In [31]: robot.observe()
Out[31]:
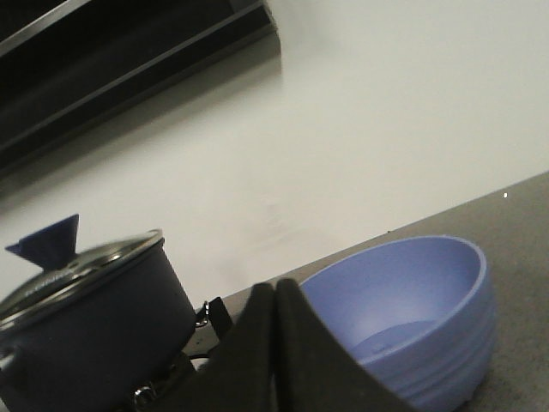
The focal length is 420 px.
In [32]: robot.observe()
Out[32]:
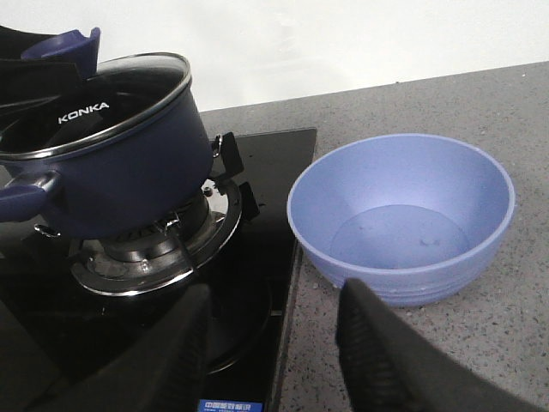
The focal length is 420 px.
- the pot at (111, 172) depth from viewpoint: 11.8 in
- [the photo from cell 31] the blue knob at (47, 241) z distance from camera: 14.0 in
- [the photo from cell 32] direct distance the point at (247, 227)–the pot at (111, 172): 5.6 in
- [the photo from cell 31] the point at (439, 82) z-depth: 21.5 in
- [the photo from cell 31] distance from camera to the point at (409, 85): 21.7 in
